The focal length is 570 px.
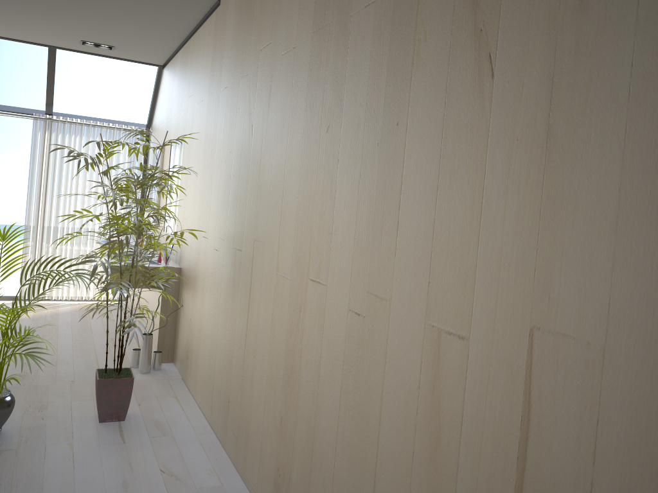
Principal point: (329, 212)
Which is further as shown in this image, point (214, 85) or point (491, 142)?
point (214, 85)

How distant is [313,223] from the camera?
2.24 meters

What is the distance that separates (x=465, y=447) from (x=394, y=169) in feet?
2.60

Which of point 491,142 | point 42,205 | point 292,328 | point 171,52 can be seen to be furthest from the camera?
point 42,205

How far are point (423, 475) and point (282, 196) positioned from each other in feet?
4.66

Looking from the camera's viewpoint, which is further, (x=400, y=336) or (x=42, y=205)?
(x=42, y=205)

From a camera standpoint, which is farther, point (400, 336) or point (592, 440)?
point (400, 336)

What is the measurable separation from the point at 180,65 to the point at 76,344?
267cm

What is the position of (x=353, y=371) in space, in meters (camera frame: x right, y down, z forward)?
(0.08, 0.52, 1.86)

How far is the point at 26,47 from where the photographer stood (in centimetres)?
1531

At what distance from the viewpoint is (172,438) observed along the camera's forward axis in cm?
319

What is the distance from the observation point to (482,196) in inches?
53.3

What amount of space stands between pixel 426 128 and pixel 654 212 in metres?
0.73

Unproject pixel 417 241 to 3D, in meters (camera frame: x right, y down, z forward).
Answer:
(0.25, 0.08, 1.58)

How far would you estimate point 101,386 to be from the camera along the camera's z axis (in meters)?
3.27

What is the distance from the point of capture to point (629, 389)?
0.98 m

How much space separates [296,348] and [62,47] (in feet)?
16.2

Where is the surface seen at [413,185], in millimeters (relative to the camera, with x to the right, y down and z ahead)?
(241, -76, 1624)

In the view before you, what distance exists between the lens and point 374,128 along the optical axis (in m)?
1.86

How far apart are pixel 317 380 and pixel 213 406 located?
1.52 m

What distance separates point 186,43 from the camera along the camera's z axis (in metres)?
5.12

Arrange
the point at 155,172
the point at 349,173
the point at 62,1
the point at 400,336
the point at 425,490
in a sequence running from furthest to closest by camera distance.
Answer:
the point at 62,1 > the point at 155,172 > the point at 349,173 > the point at 400,336 > the point at 425,490

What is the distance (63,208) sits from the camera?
6466 millimetres
